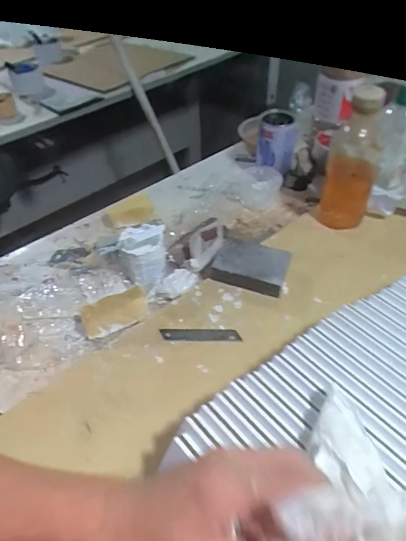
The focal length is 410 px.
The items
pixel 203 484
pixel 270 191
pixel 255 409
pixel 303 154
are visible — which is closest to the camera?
pixel 203 484

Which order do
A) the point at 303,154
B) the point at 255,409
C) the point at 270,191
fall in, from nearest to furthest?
1. the point at 255,409
2. the point at 270,191
3. the point at 303,154

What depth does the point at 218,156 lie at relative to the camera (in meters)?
0.85

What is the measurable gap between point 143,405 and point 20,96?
1033 mm

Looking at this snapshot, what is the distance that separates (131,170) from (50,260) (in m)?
1.16

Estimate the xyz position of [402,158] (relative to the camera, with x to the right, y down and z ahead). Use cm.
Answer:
(33.0, -18.5, 67.6)

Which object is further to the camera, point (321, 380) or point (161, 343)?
point (161, 343)

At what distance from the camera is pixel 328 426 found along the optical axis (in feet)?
1.08

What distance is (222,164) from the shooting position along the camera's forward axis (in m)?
0.79

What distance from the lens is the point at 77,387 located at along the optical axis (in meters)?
0.46

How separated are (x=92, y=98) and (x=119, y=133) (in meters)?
0.53

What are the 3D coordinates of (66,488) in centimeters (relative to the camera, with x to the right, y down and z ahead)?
(-8.6, 13.7, 25.8)

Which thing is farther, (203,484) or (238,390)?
(238,390)

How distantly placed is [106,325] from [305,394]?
263 millimetres

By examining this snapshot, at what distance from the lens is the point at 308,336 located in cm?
42.5

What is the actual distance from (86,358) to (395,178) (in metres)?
0.58

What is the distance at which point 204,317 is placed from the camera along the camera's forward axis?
0.53 m

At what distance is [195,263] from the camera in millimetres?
568

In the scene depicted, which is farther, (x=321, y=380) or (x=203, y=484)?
(x=321, y=380)

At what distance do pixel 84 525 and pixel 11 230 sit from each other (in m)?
1.45

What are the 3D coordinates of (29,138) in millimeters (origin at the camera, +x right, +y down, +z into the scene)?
(-432, -329, 1024)

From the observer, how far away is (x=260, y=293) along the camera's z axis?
1.808 feet

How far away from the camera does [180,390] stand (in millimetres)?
455
